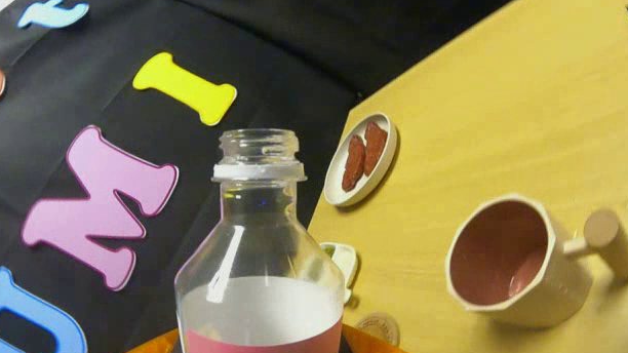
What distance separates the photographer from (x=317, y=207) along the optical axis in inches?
30.43

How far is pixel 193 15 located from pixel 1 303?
1.125m

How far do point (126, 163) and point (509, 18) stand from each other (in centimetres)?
90.2

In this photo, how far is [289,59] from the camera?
3.440 ft

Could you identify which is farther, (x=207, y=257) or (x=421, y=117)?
(x=421, y=117)

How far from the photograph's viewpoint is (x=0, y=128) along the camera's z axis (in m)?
0.574

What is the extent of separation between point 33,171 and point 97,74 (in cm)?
36.1

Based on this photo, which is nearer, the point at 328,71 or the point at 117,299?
the point at 117,299

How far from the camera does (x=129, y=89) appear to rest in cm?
76.9

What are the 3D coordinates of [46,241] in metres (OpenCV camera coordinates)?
(-0.564, 0.155, 0.538)

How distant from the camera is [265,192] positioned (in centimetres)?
10.9

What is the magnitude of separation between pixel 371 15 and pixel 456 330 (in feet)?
3.154

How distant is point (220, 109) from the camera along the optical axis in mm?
854

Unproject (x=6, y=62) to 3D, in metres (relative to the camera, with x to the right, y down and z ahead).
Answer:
(-0.903, -0.429, 0.637)

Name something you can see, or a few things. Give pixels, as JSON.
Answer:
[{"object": "wooden table", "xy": [554, 108]}]

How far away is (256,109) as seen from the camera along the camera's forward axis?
90.1cm

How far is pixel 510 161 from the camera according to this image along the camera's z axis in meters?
0.367

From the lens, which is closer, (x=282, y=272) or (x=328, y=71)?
(x=282, y=272)
